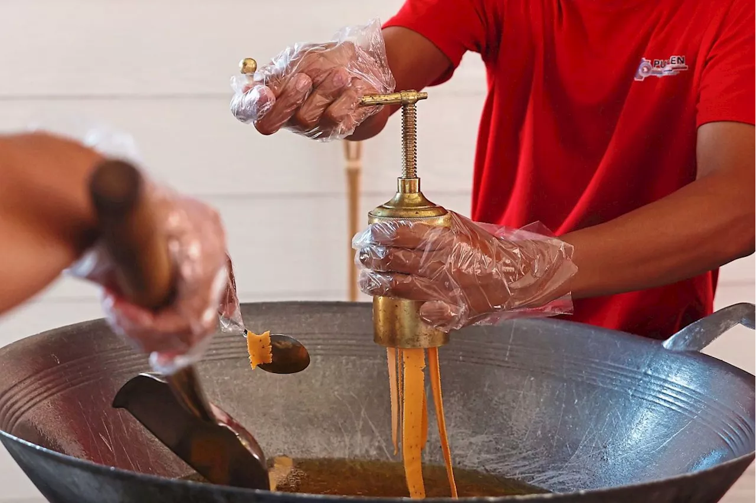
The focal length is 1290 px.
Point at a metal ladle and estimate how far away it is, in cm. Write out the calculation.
Position in the image: (182, 386)
Opposite edges: (103, 162), (239, 486)
Size in pixels = sqrt((239 - 103)^2 + (486 - 162)^2) = 351 px
Actual size ≈ 33.0 cm
Distance = focal length * actual size / size in pixels = 1290 * 33.0 / 351 = 121.3 cm
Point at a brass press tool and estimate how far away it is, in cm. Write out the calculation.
Position in the image: (401, 207)
Opposite edges: (385, 96), (414, 348)
Size in pixels = sqrt((414 - 385)^2 + (348 - 96)^2) = 254 px
Actual size ≈ 27.3 cm
Distance = focal length * actual size / size in pixels = 1290 * 27.3 / 254 = 138.6 cm
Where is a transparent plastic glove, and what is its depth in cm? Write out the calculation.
Position in the image: (189, 262)
Opposite edges: (112, 130), (196, 359)
Size in pixels = sqrt((196 - 112)^2 + (359 - 130)^2) = 244 px
Actual size ≈ 17.5 cm
Distance = focal length * actual size / size in pixels = 1290 * 17.5 / 244 = 92.5 cm
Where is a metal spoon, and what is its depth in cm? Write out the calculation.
Position in the image: (286, 356)
Opposite edges: (258, 365), (309, 355)
Size in pixels = sqrt((309 - 258)^2 + (365 - 355)^2) = 52 px
Actual size ≈ 5.9 cm
Distance = focal length * actual size / size in pixels = 1290 * 5.9 / 52 = 146.4 cm
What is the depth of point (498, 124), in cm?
188.5
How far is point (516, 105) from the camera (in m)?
1.88
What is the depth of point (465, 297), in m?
1.42
